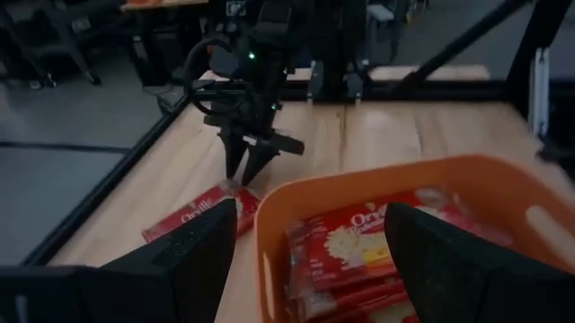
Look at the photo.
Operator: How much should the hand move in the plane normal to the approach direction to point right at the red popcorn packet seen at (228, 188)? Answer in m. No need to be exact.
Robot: You'd move 0.11 m to the left and 0.14 m down.
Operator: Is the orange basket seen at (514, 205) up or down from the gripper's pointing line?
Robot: For pointing at the orange basket seen at (514, 205), the required vertical shift in the gripper frame is down.
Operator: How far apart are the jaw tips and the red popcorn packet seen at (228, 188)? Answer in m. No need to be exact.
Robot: The gap is 0.38 m.
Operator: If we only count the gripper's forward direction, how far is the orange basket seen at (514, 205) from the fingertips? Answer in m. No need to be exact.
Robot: 0.17 m or so.
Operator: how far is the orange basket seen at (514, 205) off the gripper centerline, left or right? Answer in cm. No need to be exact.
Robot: Just about 22 cm to the right.
